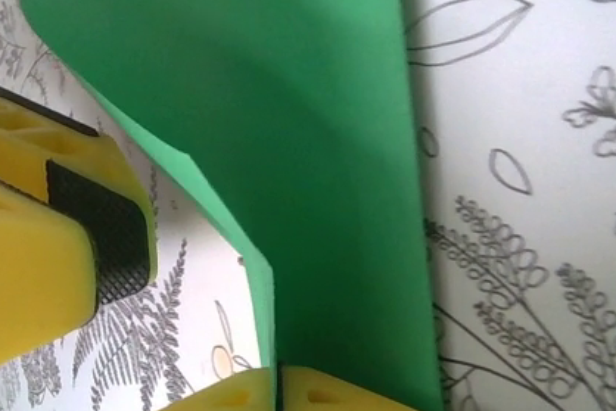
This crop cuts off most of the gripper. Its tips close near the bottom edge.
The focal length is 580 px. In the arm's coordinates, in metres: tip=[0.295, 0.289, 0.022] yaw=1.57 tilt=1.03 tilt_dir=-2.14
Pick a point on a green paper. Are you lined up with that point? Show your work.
Green paper: at (229, 13)
Spot straight below the gripper: (328, 382)
Gap right in the image ≈ -0.017 m
Gap up in the image ≈ 0.069 m
Image right, in the arm's axes = (cos(yaw), sin(yaw)) = (cos(1.57), sin(1.57)) = (0.001, 1.000)
Image up, in the arm's axes = (-sin(yaw), cos(yaw)) = (-1.000, 0.001)
Move = gap right * image right + gap up * image up = -0.017 * (0.001, 1.000) + 0.069 * (-1.000, 0.001) = (-0.069, -0.017) m
Target = tip + move = (0.295, 0.289) + (-0.069, -0.017) = (0.226, 0.272) m
Distance to move = sqrt((-0.069)^2 + (-0.017)^2) = 0.071 m
Lined up (within 0.02 m)? 0.071 >= 0.02, so no
